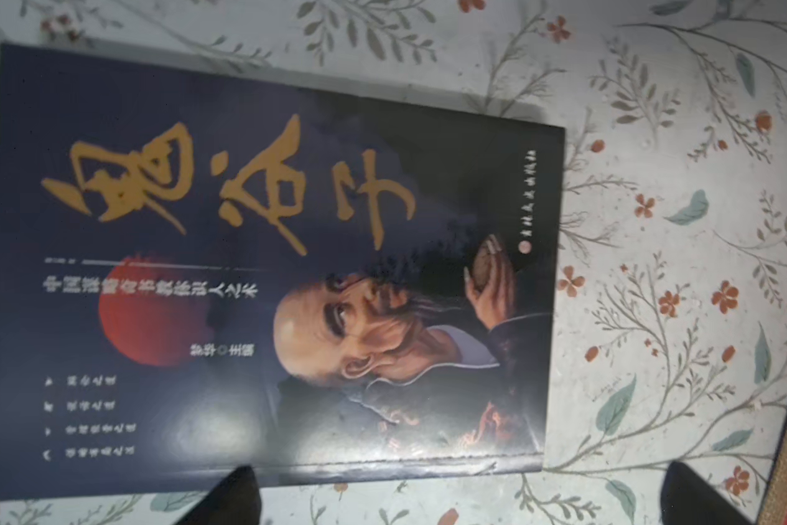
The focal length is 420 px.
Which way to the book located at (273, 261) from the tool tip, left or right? left
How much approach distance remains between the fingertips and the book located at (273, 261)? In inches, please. 3.3 in
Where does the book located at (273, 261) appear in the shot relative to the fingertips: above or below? above
